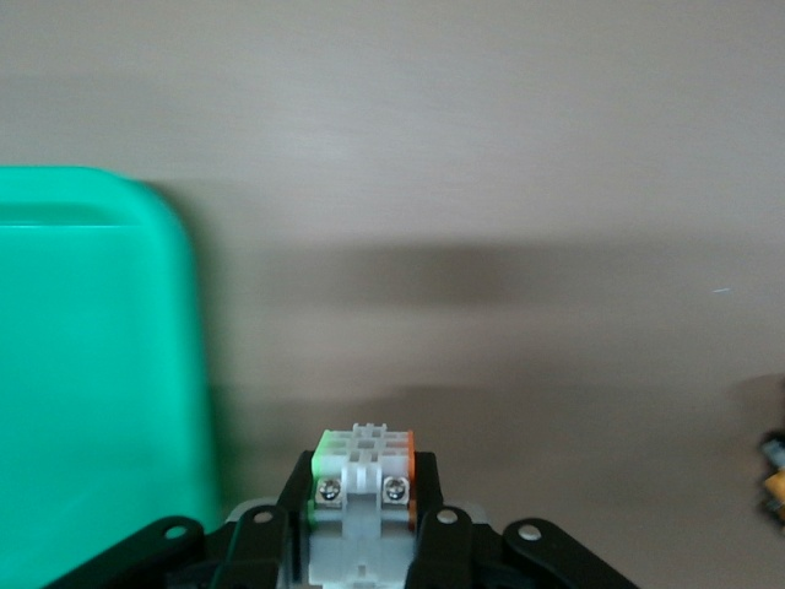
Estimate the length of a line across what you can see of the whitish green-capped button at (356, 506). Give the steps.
Real span ≈ 2.9 cm
Opposite edges: (306, 506), (416, 506)
Span in the image = 416 − 306 = 110 px
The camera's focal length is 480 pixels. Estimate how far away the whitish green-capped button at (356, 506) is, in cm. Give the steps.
Distance = focal length × real span ÷ span in the image = 480 × 2.9 ÷ 110 = 12.7 cm
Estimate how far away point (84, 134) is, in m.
0.207
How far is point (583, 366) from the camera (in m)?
0.223
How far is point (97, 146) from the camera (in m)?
0.208
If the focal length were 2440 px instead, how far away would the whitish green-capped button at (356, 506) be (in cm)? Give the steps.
Distance = focal length × real span ÷ span in the image = 2440 × 2.9 ÷ 110 = 64.3 cm
